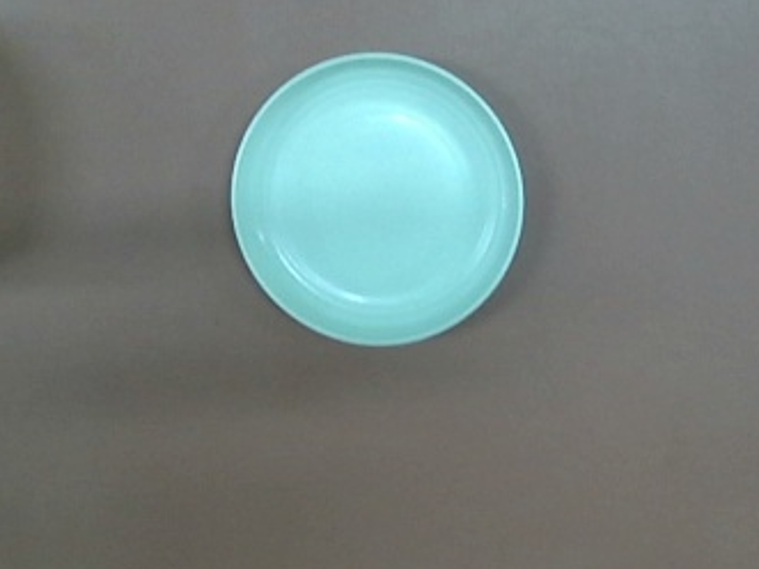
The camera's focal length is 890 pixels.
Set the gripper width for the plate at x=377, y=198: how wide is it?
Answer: It measures about 20 centimeters.
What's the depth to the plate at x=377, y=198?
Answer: The depth is 61 centimeters.
